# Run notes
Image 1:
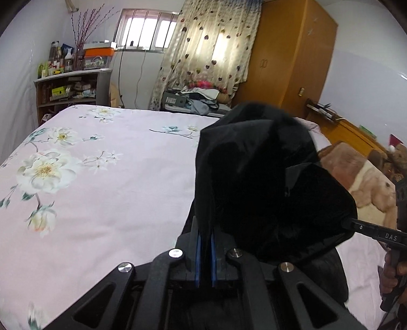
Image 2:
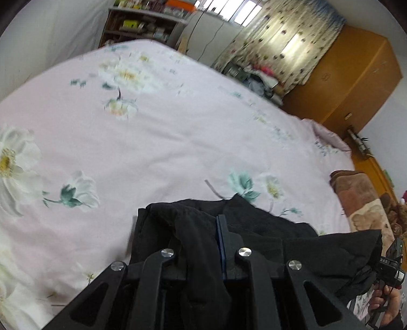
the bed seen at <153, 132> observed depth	13 inches.
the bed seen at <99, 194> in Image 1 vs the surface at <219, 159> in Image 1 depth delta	8 inches.
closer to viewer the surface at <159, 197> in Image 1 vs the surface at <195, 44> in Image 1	The surface at <159, 197> in Image 1.
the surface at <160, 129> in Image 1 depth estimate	29 inches.
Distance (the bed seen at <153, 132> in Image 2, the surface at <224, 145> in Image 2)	8 inches.
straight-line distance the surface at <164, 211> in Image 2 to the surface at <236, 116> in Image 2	21 inches.
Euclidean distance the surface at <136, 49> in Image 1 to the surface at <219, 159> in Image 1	72 inches.
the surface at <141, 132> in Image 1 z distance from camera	26 inches.
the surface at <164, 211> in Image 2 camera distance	6 inches.
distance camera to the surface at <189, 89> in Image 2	22 inches.
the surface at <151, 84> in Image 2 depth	17 inches.
